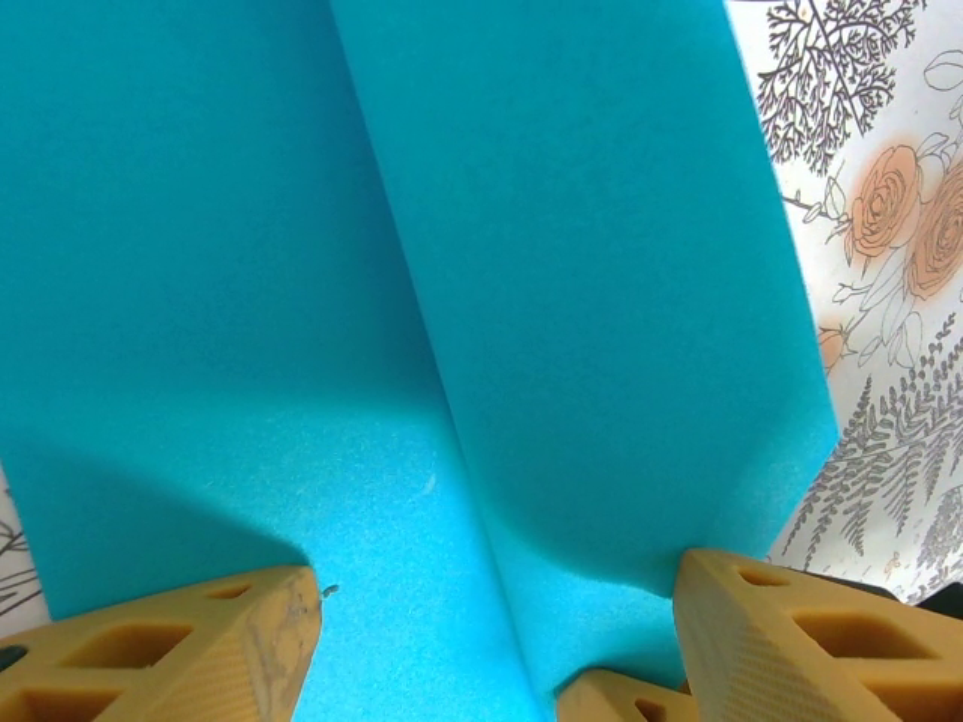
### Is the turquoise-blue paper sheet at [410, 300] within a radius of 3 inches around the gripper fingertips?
Yes.

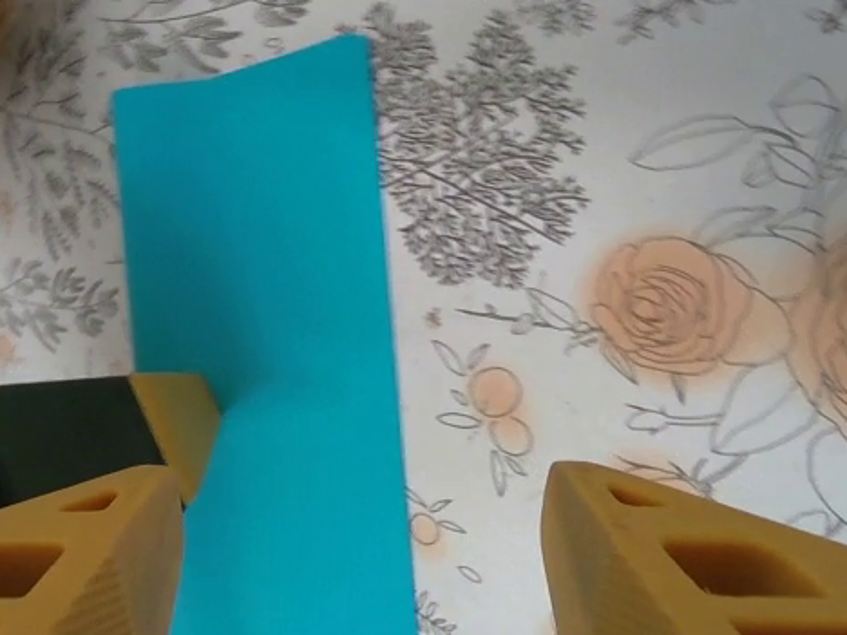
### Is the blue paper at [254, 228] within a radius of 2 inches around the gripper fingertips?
No.

